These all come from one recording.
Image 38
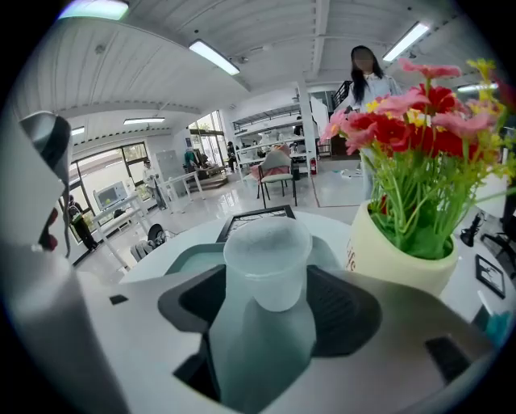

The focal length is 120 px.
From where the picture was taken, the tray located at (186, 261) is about 0.6 ft away.
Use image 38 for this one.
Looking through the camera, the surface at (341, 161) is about 10.1 ft away.
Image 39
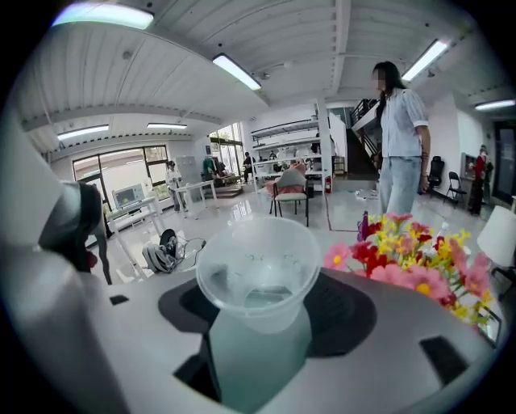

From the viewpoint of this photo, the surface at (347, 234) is 4.4 ft away.
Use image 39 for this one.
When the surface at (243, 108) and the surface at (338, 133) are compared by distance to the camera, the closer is the surface at (243, 108).
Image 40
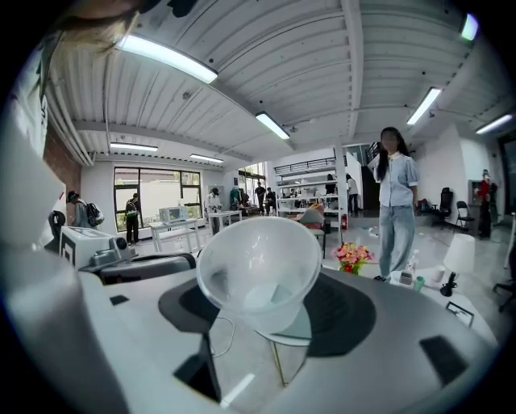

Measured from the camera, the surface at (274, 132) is 7.9 ft away.
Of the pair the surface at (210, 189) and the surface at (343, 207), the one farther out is the surface at (210, 189).
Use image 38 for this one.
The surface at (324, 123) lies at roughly 14.3 ft from the camera.
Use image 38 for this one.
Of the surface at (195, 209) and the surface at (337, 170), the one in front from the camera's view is the surface at (195, 209).
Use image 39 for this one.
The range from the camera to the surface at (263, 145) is 10.6 ft.
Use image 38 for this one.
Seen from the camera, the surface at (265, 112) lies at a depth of 9.0 ft.
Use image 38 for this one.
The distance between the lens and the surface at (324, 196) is 6.1 ft.
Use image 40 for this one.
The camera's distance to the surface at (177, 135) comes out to 8.4 ft.
